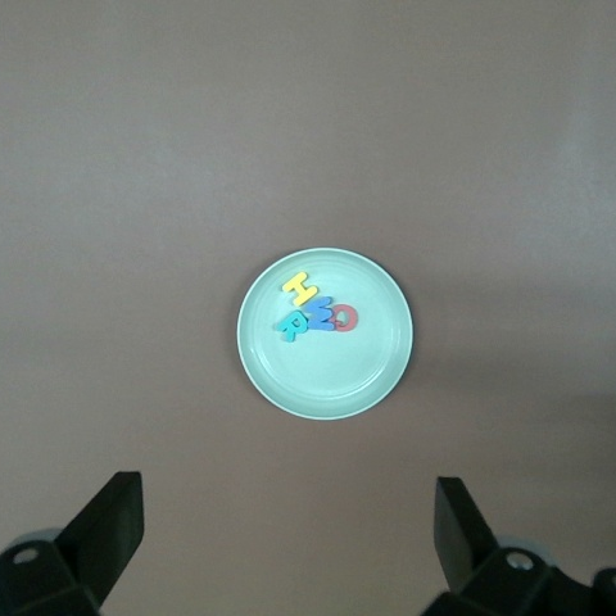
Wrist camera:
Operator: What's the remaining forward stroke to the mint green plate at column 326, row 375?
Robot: roughly 42.7 cm
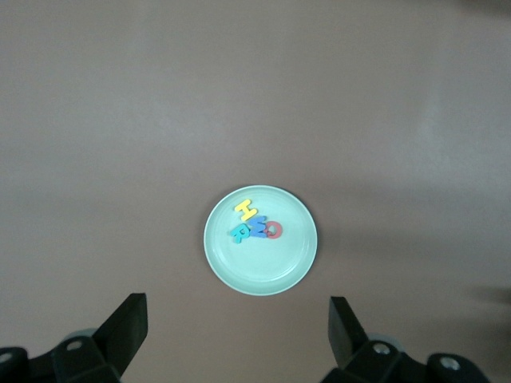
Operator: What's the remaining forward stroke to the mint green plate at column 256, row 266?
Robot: roughly 39.8 cm
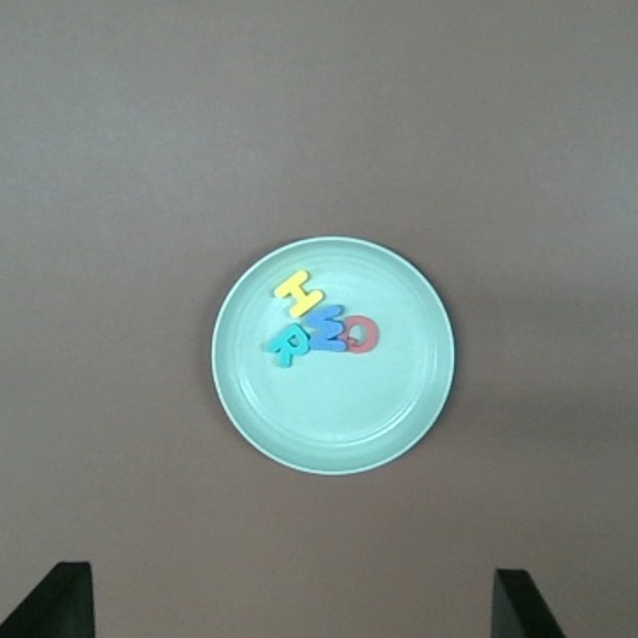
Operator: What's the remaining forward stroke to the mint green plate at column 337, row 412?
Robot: roughly 42.3 cm
